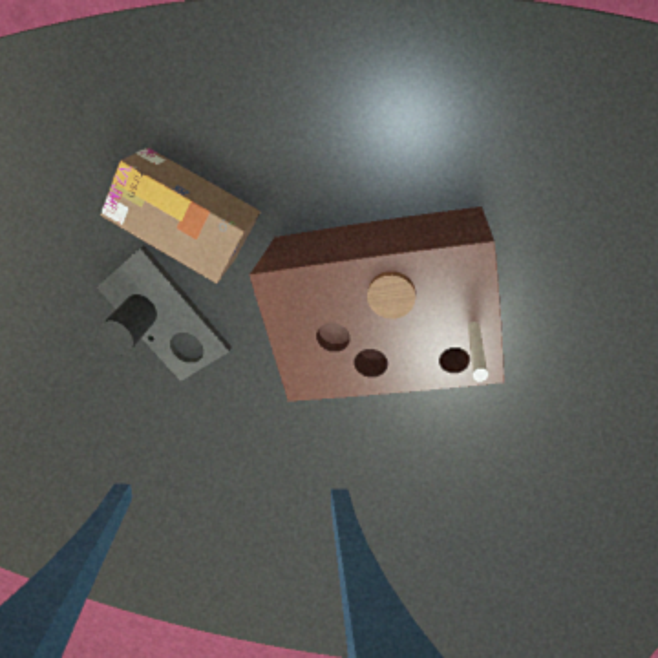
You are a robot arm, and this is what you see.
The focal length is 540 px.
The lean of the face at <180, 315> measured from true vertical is 89 degrees.
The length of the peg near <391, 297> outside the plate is 0.7 cm.
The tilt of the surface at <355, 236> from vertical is 0 degrees.
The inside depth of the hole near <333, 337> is 1.1 cm.
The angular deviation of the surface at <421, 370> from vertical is 90 degrees.
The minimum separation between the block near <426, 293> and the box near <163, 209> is 1.9 cm.
